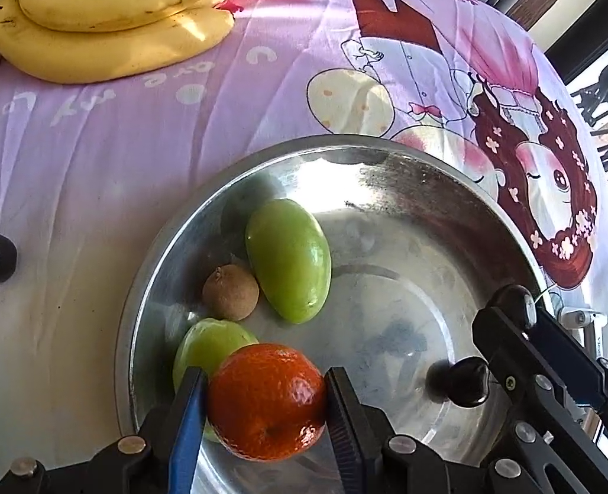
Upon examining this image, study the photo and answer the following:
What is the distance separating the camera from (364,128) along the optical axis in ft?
0.703

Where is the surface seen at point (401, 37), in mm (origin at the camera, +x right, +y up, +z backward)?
(87, 180, -266)

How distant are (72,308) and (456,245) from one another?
0.215 m

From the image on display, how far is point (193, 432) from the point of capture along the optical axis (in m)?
0.087

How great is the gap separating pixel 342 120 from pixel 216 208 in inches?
4.02

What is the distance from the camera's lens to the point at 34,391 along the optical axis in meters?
0.131

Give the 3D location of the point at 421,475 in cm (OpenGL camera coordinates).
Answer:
(2.7, -4.8, -6.4)

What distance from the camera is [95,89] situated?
0.624ft

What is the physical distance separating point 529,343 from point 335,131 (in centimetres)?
15.4

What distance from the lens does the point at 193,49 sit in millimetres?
208

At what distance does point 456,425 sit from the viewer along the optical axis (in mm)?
180

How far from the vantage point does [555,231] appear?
0.782 ft

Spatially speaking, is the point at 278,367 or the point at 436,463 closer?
the point at 436,463

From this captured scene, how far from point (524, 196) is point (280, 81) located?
19.4 centimetres

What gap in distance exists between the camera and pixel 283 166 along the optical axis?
171 millimetres

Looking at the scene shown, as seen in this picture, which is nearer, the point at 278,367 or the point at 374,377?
the point at 278,367

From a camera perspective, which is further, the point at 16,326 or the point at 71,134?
the point at 71,134
